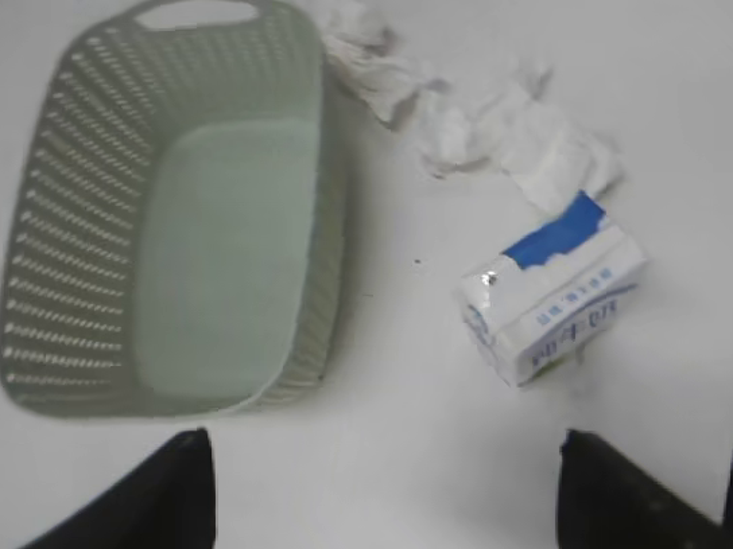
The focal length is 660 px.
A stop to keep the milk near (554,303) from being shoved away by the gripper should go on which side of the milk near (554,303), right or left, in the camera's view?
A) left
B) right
B

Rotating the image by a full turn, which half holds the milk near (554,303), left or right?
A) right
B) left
A

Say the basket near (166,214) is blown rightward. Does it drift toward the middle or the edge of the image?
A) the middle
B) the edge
A

